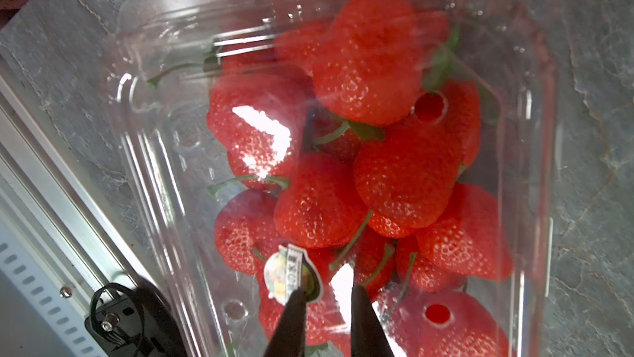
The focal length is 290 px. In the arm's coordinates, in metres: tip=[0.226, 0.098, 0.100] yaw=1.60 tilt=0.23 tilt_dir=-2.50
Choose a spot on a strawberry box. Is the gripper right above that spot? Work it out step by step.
Strawberry box: pixel (366, 149)
Going straight down, the gripper lands at: (338, 247)
Gap right in the picture ≈ 0.011 m
Gap up in the picture ≈ 0.041 m
Picture right, in the arm's axes = (cos(yaw), sin(yaw)) = (cos(1.60), sin(1.60)) = (-0.029, 1.000)
Picture up, in the arm's axes = (-sin(yaw), cos(yaw)) = (-1.000, -0.029)
Move = gap right * picture right + gap up * picture up = 0.011 * (-0.029, 1.000) + 0.041 * (-1.000, -0.029) = (-0.041, 0.010) m
Target = tip + move = (0.226, 0.098) + (-0.041, 0.010) = (0.185, 0.108) m
Length of the move = sqrt((-0.041)^2 + 0.010^2) = 0.042 m
Lined up (within 0.02 m)? 0.042 >= 0.02, so no
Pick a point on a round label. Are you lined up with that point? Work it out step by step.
Round label: pixel (289, 274)
Going straight down, the gripper lands at: (338, 247)
Gap right in the picture ≈ -0.013 m
Gap up in the picture ≈ 0.008 m, after correcting for the viewing angle (in raw pixels, the point is below the landing spot)
Picture right, in the arm's axes = (cos(yaw), sin(yaw)) = (cos(1.60), sin(1.60)) = (-0.029, 1.000)
Picture up, in the arm's axes = (-sin(yaw), cos(yaw)) = (-1.000, -0.029)
Move = gap right * picture right + gap up * picture up = -0.013 * (-0.029, 1.000) + 0.008 * (-1.000, -0.029) = (-0.008, -0.013) m
Target = tip + move = (0.226, 0.098) + (-0.008, -0.013) = (0.218, 0.085) m
Length of the move = sqrt((-0.008)^2 + (-0.013)^2) = 0.015 m
Lined up (within 0.02 m)? 0.015 < 0.02, so yes
